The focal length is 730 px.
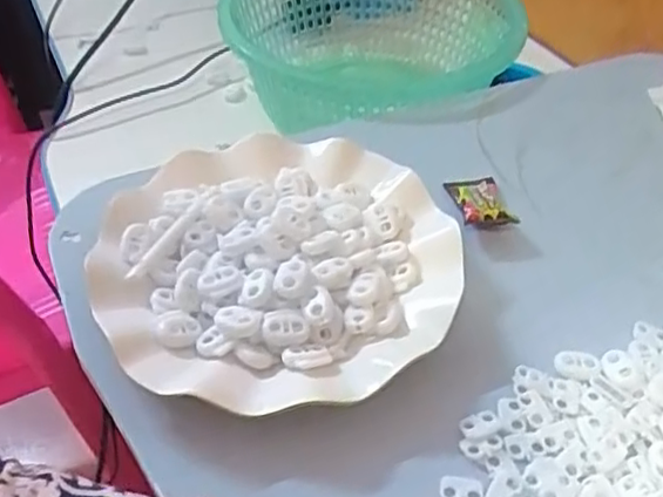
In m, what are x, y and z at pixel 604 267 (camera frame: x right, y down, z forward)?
(0.153, 0.011, 0.401)

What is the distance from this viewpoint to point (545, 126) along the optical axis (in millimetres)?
497

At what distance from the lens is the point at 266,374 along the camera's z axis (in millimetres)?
332

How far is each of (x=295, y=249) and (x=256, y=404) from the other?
0.290ft

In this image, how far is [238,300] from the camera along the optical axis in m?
0.35

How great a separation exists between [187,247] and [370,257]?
9.5 centimetres

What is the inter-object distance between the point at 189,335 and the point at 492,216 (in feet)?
0.59

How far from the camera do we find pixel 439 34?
69.2cm

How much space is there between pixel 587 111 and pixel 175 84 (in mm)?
363

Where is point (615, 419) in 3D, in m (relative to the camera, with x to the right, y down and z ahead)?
(0.128, 0.077, 0.324)

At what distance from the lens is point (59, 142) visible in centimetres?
62.5

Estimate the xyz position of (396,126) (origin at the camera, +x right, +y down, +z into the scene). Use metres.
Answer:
(0.045, -0.085, 0.506)

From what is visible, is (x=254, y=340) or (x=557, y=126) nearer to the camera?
(x=254, y=340)

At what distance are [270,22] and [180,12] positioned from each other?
0.529ft

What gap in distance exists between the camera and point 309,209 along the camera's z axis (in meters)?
0.39

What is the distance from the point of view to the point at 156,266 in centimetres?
36.9

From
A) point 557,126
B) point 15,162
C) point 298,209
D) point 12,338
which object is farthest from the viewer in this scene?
point 15,162

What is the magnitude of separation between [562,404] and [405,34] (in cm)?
47.0

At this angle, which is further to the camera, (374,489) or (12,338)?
(12,338)

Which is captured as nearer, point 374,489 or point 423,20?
point 374,489

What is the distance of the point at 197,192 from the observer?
40.4 cm

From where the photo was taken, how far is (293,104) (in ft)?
1.81

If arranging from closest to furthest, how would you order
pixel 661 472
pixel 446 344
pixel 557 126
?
pixel 661 472 < pixel 446 344 < pixel 557 126
